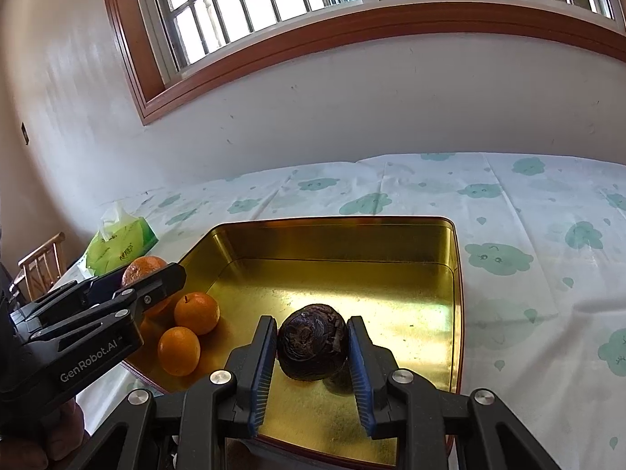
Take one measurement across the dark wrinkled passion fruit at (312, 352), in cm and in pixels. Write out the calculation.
True size ≈ 3.3 cm
Edge pixels: (312, 304), (312, 381)
Apparent size = 381 - 304 = 77 px
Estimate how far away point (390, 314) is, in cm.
19.9
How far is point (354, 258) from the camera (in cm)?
25.5
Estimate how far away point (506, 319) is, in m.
0.16
